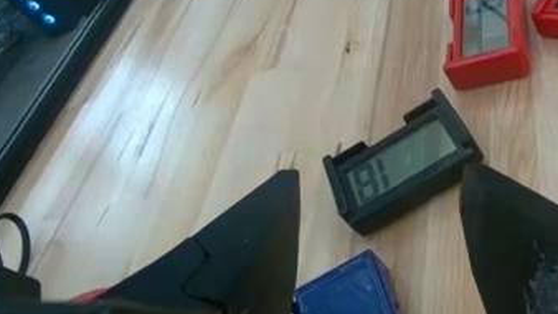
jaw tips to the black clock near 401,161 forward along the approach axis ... 0.103 meters
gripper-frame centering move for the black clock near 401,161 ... 0.017 meters to the right; 0.047 meters down
